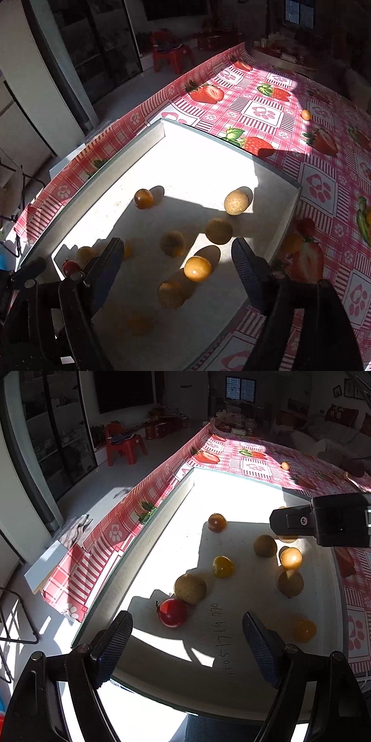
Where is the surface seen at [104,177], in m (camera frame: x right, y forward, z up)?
(-0.103, 0.207, 0.011)

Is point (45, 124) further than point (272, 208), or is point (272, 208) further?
point (45, 124)

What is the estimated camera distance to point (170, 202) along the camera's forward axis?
7.94 inches

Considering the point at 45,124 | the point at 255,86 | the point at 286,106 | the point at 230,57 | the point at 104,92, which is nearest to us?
the point at 286,106

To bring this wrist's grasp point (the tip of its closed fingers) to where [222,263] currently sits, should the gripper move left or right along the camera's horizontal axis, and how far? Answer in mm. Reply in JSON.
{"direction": "right", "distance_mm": 43}

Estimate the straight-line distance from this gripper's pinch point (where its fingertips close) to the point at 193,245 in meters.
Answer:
0.050

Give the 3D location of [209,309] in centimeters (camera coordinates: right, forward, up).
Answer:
(2.4, 13.5, -11.6)

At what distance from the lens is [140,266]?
0.162 metres

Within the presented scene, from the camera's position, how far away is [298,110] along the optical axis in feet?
0.984

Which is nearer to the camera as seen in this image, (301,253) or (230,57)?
(301,253)

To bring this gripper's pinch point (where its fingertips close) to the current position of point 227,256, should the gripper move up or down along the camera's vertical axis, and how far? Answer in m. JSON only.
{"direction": "down", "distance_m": 0.027}

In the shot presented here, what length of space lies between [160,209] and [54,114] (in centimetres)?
125.9

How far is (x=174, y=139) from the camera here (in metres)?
0.255

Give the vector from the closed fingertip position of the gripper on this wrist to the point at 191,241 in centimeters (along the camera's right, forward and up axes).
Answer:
(1.1, 4.8, -1.4)

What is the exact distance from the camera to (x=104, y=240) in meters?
0.180

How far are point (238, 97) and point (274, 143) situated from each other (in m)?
0.149

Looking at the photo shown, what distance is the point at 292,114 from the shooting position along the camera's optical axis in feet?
0.959

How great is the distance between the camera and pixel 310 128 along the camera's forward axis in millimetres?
267

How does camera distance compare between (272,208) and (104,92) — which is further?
(104,92)

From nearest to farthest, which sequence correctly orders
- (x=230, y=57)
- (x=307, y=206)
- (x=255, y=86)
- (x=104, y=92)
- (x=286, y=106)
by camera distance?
(x=307, y=206) < (x=286, y=106) < (x=255, y=86) < (x=230, y=57) < (x=104, y=92)

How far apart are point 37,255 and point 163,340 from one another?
183mm

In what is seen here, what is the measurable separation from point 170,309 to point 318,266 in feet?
0.565

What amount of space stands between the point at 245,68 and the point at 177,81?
29.4cm

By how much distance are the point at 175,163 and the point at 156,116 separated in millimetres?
104

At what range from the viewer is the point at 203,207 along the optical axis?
195 mm

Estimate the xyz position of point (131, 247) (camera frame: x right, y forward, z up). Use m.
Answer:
(-0.059, 0.174, -0.066)

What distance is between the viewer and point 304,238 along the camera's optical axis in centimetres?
16.4
